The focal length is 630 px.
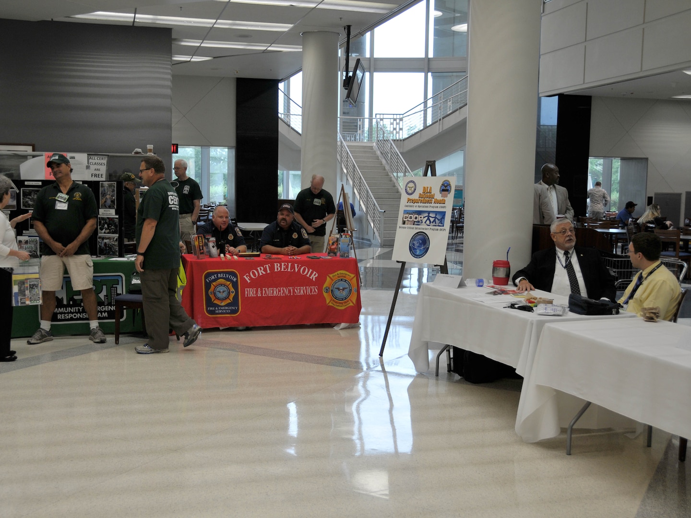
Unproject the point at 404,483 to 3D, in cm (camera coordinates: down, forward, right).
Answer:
(111, 311, 29)

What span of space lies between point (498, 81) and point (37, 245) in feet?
15.2

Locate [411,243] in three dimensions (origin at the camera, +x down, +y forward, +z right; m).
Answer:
(-0.13, 5.40, 0.56)

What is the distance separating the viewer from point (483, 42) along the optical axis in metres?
5.37

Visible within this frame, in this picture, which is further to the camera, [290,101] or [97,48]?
[290,101]

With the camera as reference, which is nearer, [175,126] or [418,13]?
[175,126]

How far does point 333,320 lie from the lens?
672 centimetres

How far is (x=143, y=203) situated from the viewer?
17.8 feet

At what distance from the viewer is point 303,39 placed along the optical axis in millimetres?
11180

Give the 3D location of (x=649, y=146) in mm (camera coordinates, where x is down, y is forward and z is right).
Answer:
(-3072, 17338, 8260)

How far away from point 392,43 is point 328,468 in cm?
2196

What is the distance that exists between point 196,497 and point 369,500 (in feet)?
2.64

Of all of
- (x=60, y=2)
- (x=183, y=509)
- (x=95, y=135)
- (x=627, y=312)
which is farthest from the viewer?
(x=95, y=135)

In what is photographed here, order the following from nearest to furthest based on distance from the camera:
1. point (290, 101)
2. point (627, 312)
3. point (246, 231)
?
point (627, 312)
point (246, 231)
point (290, 101)

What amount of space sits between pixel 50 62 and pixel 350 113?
1562cm

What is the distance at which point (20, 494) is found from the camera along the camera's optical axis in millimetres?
2902

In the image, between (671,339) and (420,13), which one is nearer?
(671,339)

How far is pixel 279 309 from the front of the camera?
6.59 metres

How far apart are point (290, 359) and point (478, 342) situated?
185 centimetres

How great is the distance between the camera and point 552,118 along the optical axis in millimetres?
15525

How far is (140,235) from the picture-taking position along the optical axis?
5477 mm

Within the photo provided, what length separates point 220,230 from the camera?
679 cm

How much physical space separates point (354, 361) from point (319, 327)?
4.74ft
